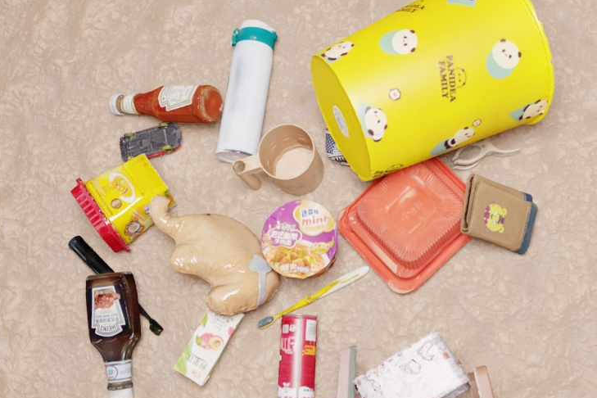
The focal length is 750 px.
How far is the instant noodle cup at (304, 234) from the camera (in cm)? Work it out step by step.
Edges: (302, 199), (302, 279)
Physical size across the view: about 11.7 cm
Apparent size = 279 - 199 = 80 px
Depth = focal length * physical size / apparent size = 750 * 11.7 / 80 = 109.7 cm
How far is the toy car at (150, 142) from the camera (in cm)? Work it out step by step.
Edges: (120, 151), (181, 133)
Physical size across the view: about 10.2 cm
Apparent size = sqrt((181 - 120)^2 + (151 - 133)^2) = 64 px
Depth = focal length * physical size / apparent size = 750 * 10.2 / 64 = 119.5 cm
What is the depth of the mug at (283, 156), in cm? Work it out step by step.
Edges: (232, 165), (323, 164)
Physical size across the view: about 13.6 cm
Apparent size = sqrt((323 - 232)^2 + (165 - 164)^2) = 91 px
Depth = focal length * physical size / apparent size = 750 * 13.6 / 91 = 112.1 cm
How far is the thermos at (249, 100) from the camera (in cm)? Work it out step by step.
Edges: (255, 19), (232, 162)
Physical size across the view: about 22.7 cm
Apparent size = sqrt((255 - 232)^2 + (162 - 19)^2) = 145 px
Depth = focal length * physical size / apparent size = 750 * 22.7 / 145 = 117.4 cm
